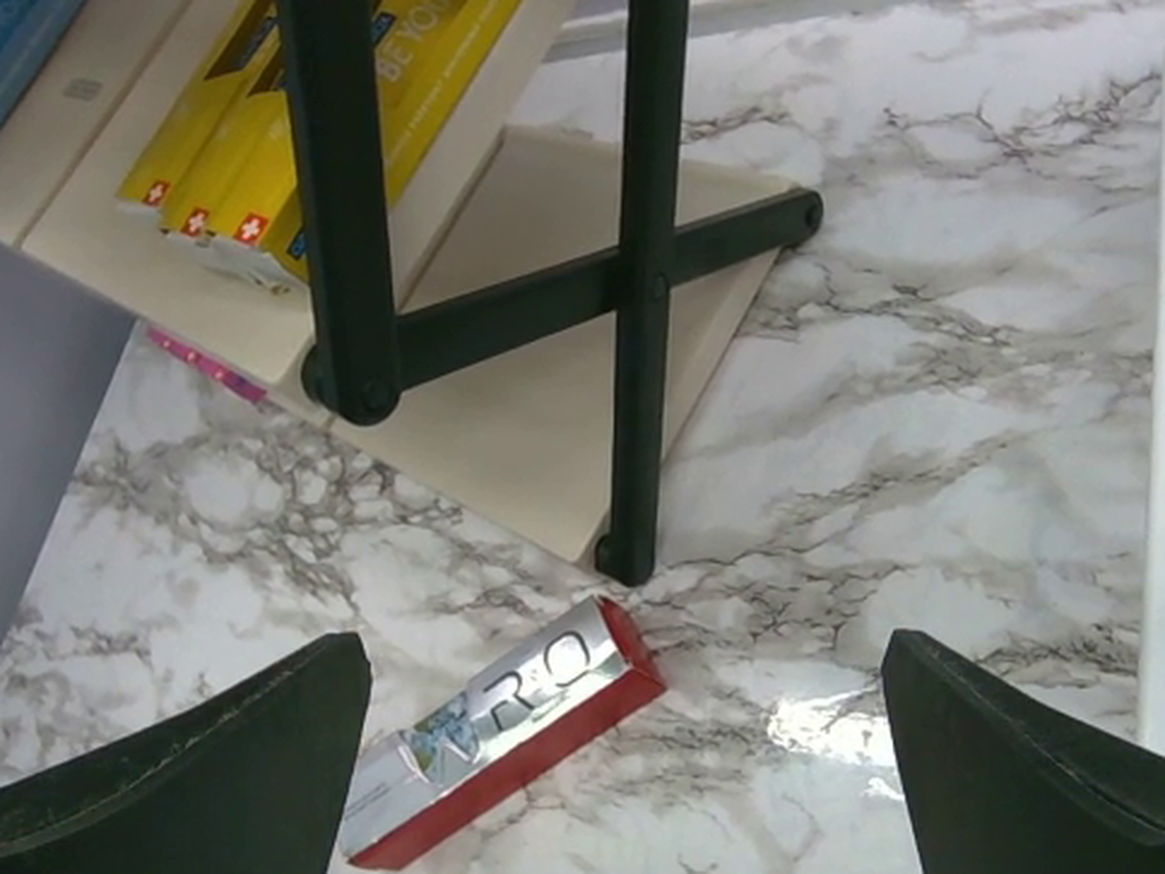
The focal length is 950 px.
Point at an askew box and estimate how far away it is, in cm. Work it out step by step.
Pixel: (581, 675)
Endpoints: (459, 694), (521, 786)
Apparent span = sqrt((521 - 459)**2 + (786 - 694)**2) = 111 px
True span ~ 5.7 cm
Distance = focal length * true span / apparent span = 950 * 5.7 / 111 = 48.8 cm
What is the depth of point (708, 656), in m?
0.477
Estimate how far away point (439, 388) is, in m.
0.587
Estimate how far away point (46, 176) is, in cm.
46.2
